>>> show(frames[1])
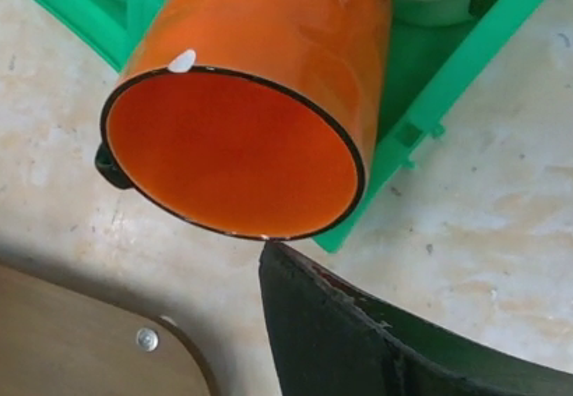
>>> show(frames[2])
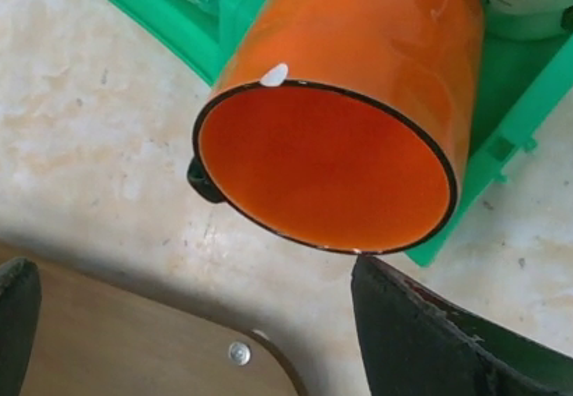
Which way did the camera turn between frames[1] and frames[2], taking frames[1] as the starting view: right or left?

left

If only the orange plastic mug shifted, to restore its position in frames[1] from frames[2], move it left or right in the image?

left

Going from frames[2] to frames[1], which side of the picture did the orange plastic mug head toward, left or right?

left

